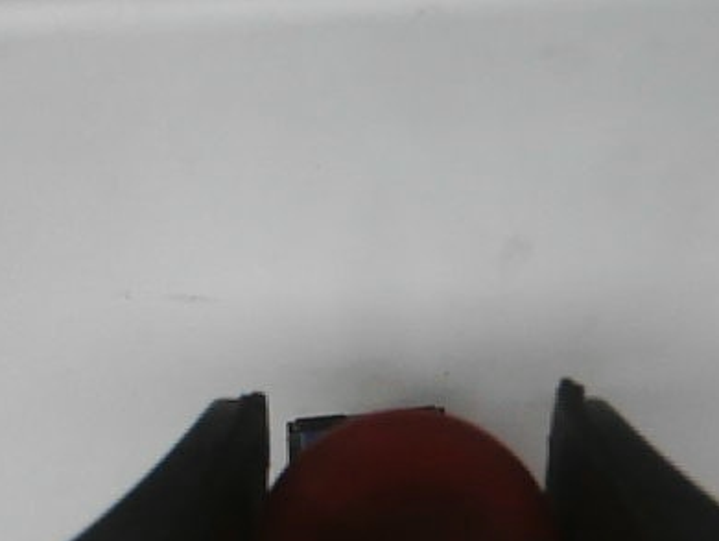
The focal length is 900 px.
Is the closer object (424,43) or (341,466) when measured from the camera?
(341,466)

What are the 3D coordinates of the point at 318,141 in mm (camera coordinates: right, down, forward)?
(-11, -33, 232)

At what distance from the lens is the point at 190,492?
0.095 metres

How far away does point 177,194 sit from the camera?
23.0 centimetres

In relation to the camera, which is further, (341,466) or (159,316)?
(159,316)

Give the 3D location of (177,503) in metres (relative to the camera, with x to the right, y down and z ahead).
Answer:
(-0.018, 0.023, 0.092)

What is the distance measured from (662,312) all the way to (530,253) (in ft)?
0.118

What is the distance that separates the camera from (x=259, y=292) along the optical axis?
0.736 ft

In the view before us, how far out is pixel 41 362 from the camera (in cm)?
22.1

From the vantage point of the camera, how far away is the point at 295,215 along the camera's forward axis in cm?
22.8

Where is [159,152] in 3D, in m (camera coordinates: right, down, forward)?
(-0.051, -0.030, 0.232)

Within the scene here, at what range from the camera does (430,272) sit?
0.739ft

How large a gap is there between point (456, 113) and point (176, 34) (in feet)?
0.249

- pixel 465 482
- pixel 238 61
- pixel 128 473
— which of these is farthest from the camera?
pixel 238 61

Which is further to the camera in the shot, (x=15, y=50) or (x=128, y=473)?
(x=15, y=50)

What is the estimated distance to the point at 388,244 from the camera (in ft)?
0.744

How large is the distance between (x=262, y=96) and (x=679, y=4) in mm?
114

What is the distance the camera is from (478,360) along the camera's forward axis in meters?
0.221

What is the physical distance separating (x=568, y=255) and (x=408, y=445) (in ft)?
0.431

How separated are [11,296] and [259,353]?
6.1cm

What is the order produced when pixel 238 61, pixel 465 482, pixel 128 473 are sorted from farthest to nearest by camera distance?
pixel 238 61
pixel 128 473
pixel 465 482

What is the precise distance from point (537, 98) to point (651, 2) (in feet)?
0.138

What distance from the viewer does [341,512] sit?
10.3 cm
